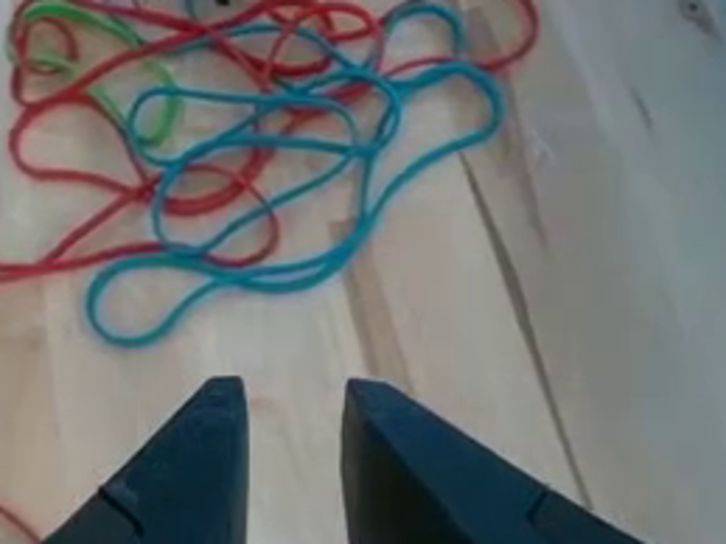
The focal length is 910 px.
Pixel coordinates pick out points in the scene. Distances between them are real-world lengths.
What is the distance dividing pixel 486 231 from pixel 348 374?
5.8cm

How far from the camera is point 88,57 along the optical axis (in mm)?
298

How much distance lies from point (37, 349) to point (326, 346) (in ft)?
0.28

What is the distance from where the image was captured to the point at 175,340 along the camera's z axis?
0.844ft

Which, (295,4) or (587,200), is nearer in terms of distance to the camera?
(587,200)

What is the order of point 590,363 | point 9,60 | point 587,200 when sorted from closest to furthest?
1. point 590,363
2. point 587,200
3. point 9,60

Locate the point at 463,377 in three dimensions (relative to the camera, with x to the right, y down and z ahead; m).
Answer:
(0.026, 0.028, 0.253)

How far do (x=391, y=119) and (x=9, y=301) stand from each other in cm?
12.9

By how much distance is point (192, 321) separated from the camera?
260mm

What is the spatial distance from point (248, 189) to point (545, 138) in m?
0.09

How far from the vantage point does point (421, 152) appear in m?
0.28

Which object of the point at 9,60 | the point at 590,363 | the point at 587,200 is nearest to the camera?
the point at 590,363

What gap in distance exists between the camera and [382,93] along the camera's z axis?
290 mm

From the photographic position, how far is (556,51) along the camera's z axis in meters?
0.30

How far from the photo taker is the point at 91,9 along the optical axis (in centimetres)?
30.6

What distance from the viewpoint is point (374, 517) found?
9.3 centimetres

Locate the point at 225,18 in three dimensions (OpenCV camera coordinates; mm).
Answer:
(-47, -85, 303)

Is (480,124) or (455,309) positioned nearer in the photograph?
(455,309)

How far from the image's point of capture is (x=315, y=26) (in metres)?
0.30

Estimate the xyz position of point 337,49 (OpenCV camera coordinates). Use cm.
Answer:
(-0.9, -7.2, 29.8)

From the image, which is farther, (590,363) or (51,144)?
(51,144)

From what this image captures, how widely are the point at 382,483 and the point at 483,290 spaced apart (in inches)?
6.98

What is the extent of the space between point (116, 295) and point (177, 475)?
0.638 ft
